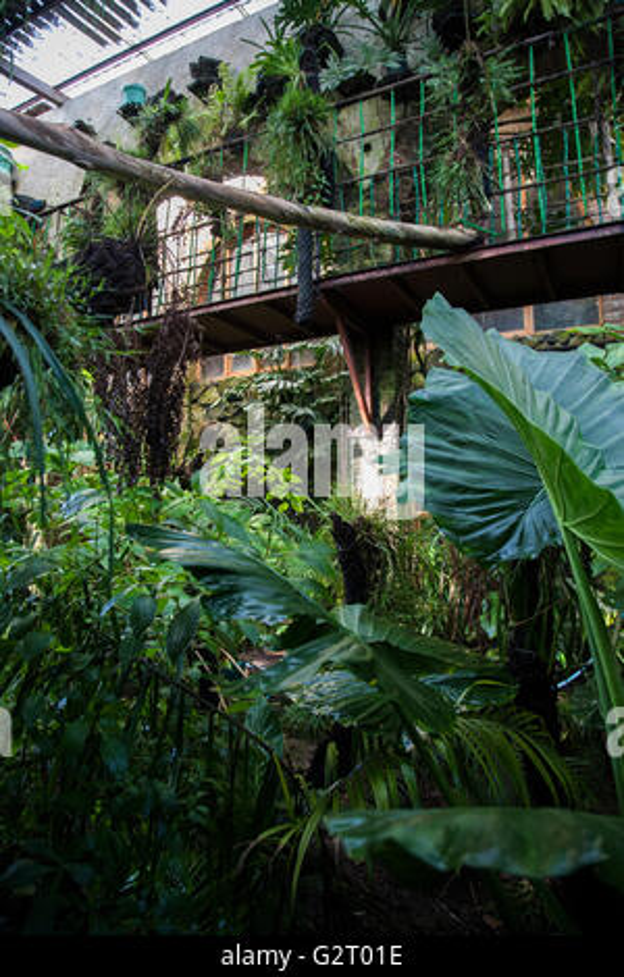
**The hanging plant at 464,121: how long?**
0.89m

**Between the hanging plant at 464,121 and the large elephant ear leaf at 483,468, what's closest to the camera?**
The large elephant ear leaf

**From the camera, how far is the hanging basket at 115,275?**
4.58m

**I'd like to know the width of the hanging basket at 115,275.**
0.35m

